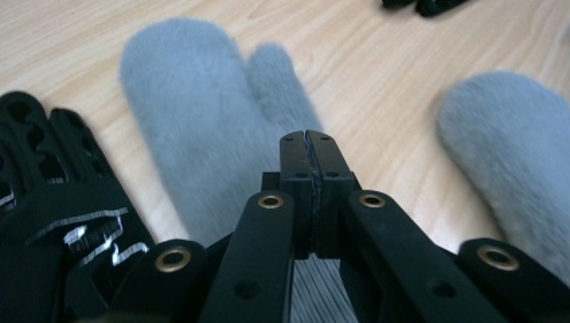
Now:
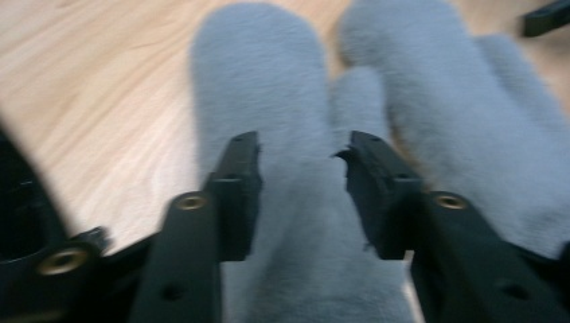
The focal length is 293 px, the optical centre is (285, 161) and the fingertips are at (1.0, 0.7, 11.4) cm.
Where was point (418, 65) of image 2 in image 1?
[539, 174]
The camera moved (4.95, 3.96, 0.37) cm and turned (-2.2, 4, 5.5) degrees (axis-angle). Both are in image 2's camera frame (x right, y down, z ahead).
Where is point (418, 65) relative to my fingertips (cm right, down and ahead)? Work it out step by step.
In image 1: (539, 174)
Lens distortion: small
Without the rotation = (539, 174) rotated by (2.2, -4, -5.5) degrees = (505, 140)
Shift in x = 505 - 418 = 87 px
Pixels from centre = 505 - 285 = 220 px
Depth = (focal length * move right - pixels from centre * move ahead) / shift = (293 * 4.95 - 220 * 0.37) / 87 = (1450.35 - 81.4) / 87 = 1368.95 / 87 = 15.7 cm
Right of the camera = (x - centre x) * depth / focal length = (418 - 285) * 15.7 / 293 = 7.1 cm
Down from the camera = (y - centre y) * depth / focal length = (65 - 161) * 15.7 / 293 = -5.1 cm
From the fingertips = (right, down, depth) - fingertips = (7.1, -5.1, 15.7) - (1.0, 0.7, 11.4) = (6.1, -5.8, 4.3) cm
Between the fingers? no
